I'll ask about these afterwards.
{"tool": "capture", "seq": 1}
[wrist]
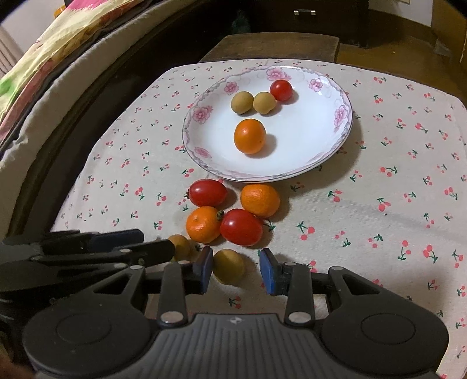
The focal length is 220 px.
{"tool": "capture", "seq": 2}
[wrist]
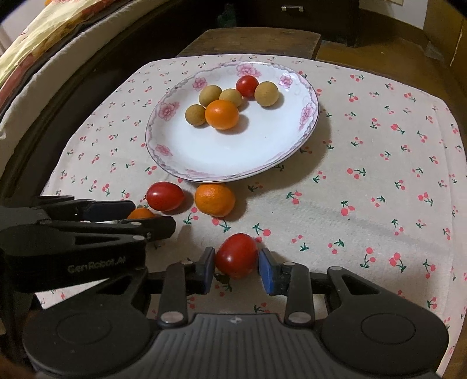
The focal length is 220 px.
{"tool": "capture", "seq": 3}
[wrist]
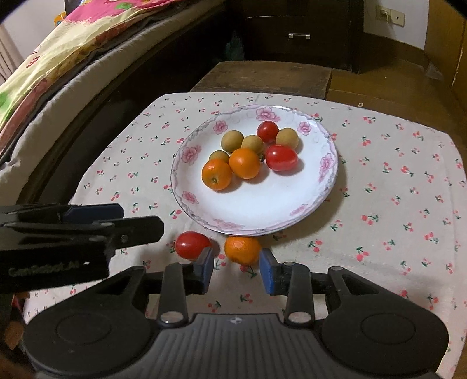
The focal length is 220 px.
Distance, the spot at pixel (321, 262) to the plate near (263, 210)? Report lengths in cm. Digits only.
8.0
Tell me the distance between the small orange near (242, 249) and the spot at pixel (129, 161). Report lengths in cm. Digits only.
25.2
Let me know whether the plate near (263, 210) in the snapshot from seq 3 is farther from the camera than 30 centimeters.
no
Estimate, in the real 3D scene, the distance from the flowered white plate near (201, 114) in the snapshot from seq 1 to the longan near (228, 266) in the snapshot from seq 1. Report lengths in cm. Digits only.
18.8
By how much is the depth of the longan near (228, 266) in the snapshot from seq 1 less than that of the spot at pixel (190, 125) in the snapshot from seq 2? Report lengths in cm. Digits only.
9.0
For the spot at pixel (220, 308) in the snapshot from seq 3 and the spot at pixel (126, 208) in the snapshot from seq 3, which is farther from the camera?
spot at pixel (126, 208) in the snapshot from seq 3
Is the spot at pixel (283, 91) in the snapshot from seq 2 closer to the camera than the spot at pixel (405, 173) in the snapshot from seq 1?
no
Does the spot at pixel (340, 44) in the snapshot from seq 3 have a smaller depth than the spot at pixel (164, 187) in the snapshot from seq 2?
no
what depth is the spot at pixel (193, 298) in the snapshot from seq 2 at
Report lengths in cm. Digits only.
17.1
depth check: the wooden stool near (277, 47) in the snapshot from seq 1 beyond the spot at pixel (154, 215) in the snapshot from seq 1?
yes
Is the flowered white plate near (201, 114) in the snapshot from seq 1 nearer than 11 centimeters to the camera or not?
no
